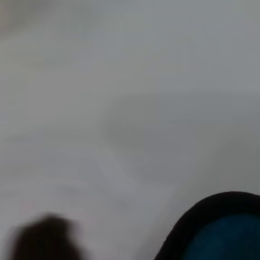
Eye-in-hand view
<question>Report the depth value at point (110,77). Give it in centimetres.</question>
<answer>33.9</answer>
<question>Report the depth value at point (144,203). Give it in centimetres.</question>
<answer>29.2</answer>
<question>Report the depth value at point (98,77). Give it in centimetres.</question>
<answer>34.1</answer>
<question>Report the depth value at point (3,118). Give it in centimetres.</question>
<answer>33.8</answer>
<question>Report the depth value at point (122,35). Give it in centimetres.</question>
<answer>35.6</answer>
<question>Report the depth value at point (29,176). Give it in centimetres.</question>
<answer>31.1</answer>
